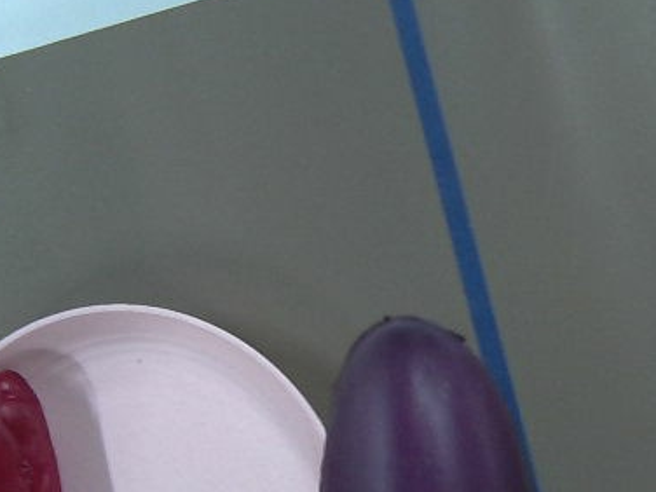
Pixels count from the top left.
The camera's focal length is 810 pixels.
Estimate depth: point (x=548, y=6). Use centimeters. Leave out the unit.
36.0
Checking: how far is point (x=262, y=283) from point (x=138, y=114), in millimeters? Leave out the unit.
99
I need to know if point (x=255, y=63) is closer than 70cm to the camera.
Yes
